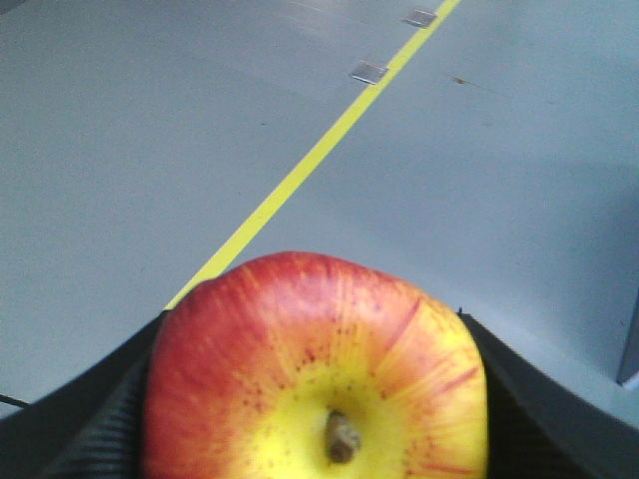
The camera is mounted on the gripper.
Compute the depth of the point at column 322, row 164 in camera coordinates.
The point at column 322, row 164 sits about 5.3ft away.

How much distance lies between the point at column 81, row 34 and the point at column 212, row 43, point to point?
Estimated: 1.9ft.

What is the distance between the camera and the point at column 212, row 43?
Somewhere near 6.8ft.

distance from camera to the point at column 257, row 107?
Around 5.9ft.

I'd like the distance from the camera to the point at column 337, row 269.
Its depth is about 0.3ft.

